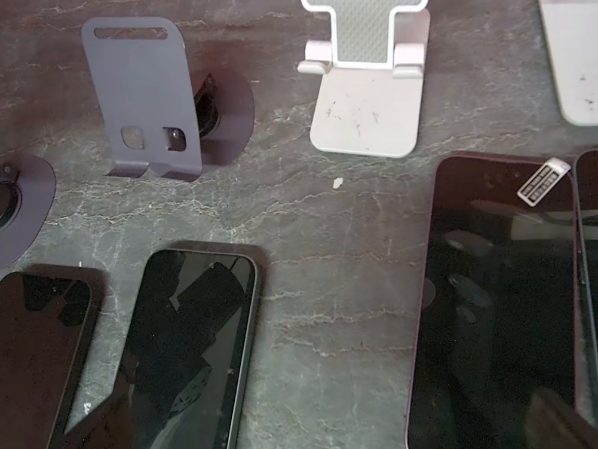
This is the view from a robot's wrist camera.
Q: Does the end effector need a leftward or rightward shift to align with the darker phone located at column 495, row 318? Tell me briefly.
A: Right.
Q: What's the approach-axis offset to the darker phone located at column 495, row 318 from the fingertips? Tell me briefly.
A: Looks like 86 mm.
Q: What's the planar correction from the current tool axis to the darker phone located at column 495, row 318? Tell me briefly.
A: It's 82 mm right and 50 mm down.
